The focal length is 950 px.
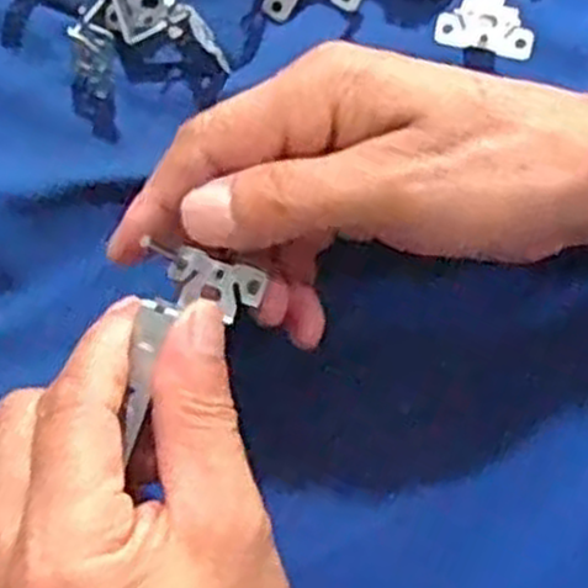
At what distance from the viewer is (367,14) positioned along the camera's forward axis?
369mm

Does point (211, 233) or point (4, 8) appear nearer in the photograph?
point (211, 233)

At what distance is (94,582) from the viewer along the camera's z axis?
0.721 ft

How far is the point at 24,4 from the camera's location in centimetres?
36.3

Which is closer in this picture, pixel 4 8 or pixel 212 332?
pixel 212 332

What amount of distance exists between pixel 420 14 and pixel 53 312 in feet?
0.586

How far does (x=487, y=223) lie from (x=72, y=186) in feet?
0.488

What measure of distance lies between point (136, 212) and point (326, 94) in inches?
2.62

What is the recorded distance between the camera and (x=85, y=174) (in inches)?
13.36

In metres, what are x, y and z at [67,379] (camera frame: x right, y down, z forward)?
(-0.059, 0.022, 0.246)

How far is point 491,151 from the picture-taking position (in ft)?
0.886

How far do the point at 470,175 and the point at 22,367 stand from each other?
0.554 feet

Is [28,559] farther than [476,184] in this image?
No

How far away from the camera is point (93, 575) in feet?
0.722

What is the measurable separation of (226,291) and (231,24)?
130 mm

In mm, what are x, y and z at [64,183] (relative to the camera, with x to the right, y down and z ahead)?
(-82, -39, 337)

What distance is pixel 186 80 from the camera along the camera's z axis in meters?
0.357

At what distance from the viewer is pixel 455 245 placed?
0.281 m

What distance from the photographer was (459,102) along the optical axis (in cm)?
27.2

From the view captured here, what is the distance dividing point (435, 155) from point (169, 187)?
78 millimetres

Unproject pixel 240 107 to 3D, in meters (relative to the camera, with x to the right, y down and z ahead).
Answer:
(-0.016, -0.054, 0.278)

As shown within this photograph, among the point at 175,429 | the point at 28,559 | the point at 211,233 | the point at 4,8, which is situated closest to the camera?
the point at 28,559

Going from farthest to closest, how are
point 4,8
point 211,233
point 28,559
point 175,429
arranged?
point 4,8 > point 211,233 > point 175,429 > point 28,559
